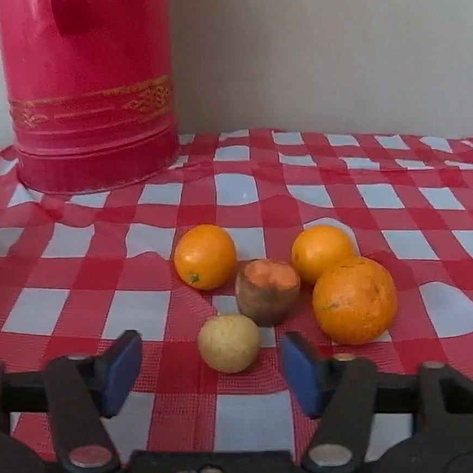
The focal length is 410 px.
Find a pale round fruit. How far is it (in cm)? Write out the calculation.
Location: (229, 342)
Edge pixels: (197, 343), (260, 343)
Size in the image = 260 - 197 = 63 px
Real size ≈ 2.4 cm
Depth = focal length × real size / size in the image = 410 × 2.4 / 63 = 15.6 cm
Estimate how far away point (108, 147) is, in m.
0.286
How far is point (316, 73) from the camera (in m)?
0.387
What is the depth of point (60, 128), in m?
0.273
